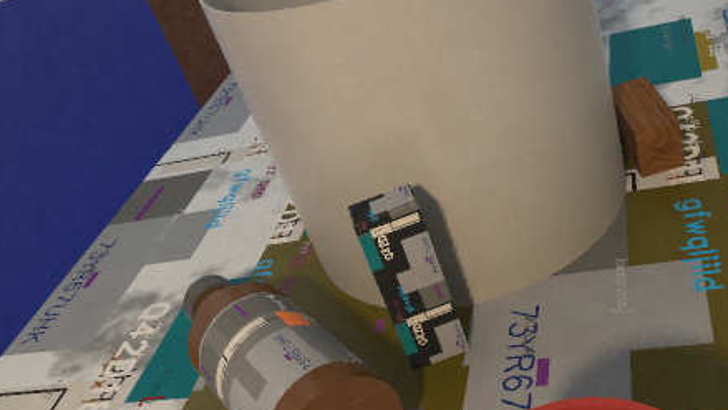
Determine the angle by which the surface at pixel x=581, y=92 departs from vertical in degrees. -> About 0°
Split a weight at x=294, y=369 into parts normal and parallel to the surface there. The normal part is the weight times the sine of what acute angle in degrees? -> About 88°
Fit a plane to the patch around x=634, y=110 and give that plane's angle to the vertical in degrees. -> About 89°
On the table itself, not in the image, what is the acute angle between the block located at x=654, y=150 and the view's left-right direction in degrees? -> About 89°
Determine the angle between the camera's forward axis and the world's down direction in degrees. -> About 61°
